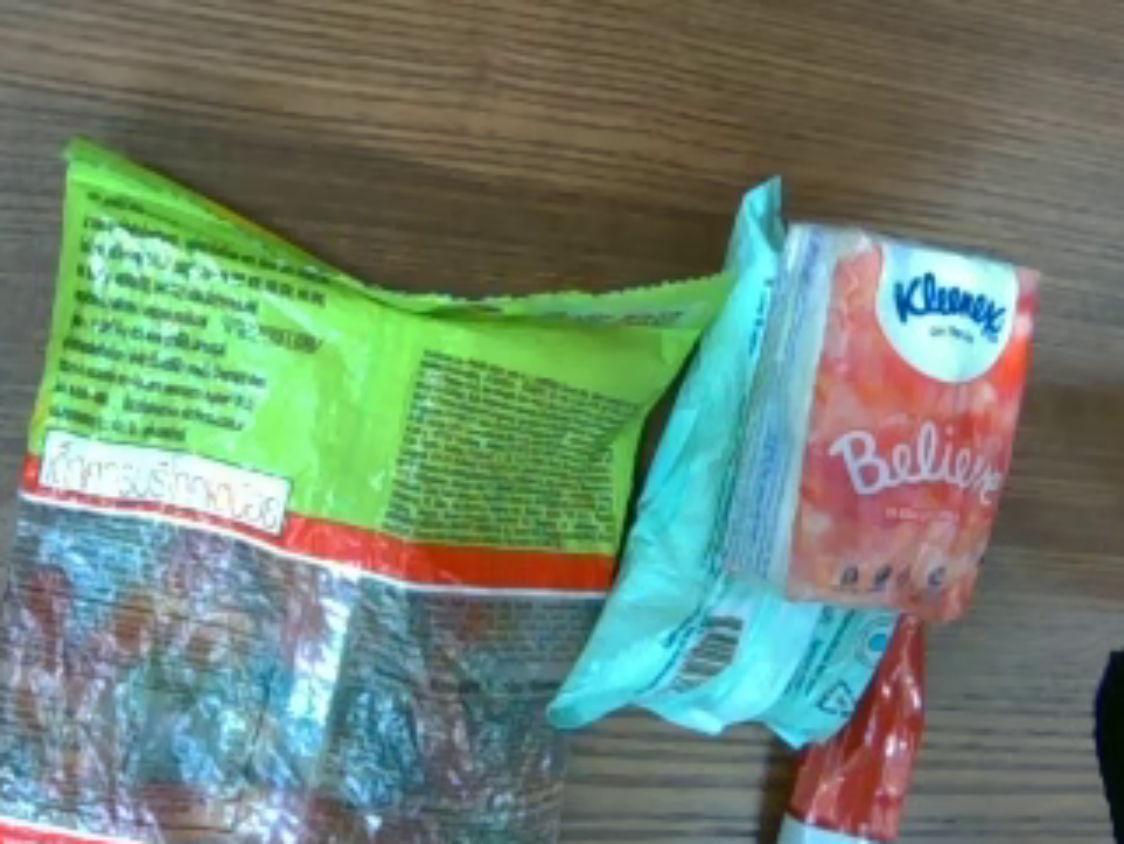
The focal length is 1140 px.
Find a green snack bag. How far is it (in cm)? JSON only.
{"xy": [306, 604], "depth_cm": 23.3}
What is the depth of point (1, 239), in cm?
23.8
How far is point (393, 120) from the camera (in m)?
0.260
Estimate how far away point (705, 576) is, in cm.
24.2
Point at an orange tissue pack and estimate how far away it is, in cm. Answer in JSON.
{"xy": [905, 414], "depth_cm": 21.8}
